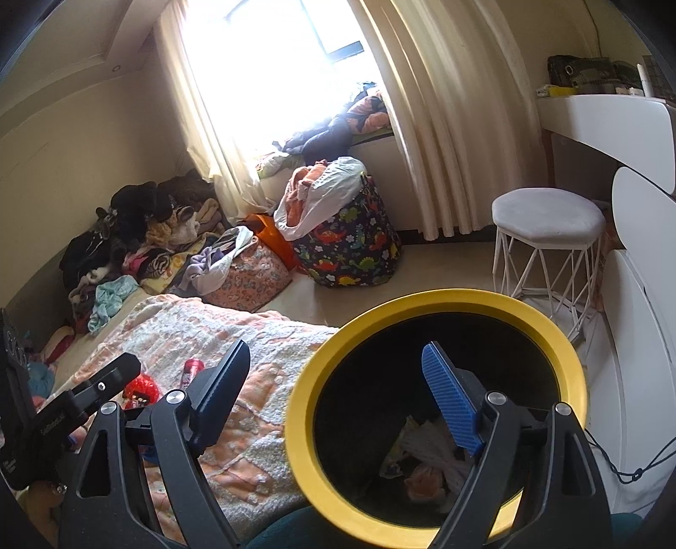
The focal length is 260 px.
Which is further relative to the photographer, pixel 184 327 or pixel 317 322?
pixel 317 322

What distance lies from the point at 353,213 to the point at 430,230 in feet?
1.317

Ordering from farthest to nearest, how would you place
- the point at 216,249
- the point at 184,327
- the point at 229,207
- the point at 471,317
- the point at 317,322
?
1. the point at 229,207
2. the point at 216,249
3. the point at 317,322
4. the point at 184,327
5. the point at 471,317

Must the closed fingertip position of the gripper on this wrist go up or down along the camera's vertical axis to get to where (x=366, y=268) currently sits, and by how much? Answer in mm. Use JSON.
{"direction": "up", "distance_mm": 78}

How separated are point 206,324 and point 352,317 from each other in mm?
789

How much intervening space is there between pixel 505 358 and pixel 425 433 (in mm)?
167

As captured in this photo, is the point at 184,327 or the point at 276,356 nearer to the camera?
the point at 276,356

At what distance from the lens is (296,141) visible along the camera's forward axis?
1.492 meters

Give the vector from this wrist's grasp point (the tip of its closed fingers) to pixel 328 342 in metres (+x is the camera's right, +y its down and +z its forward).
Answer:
(-0.009, 0.036, 0.154)

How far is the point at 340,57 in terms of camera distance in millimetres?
1524

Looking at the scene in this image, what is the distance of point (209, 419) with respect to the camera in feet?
0.243

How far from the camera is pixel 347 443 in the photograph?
0.249 meters

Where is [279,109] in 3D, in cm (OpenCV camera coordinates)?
(-47.7, -142.7, 182.6)

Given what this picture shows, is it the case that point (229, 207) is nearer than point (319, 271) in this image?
No

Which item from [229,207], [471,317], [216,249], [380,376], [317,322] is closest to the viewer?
[471,317]

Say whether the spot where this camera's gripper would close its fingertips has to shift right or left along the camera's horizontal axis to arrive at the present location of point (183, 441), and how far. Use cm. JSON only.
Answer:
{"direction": "left", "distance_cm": 4.6}

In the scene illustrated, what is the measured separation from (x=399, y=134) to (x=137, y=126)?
2644mm

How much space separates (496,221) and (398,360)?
0.499 metres

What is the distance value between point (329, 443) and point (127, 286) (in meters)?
1.565

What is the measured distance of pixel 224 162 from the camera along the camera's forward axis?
1.542m

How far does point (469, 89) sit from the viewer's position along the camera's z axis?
771 millimetres

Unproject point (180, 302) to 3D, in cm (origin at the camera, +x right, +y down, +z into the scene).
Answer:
(-43.5, 7.0, 62.7)

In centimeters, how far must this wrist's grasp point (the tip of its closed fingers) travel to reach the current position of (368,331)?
17.1

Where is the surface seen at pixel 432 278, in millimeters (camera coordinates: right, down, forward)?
(461, 3, 1180)

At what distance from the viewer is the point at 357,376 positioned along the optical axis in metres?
0.285

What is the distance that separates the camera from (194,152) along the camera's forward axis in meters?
1.675

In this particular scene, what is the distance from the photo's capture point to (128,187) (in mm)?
1419
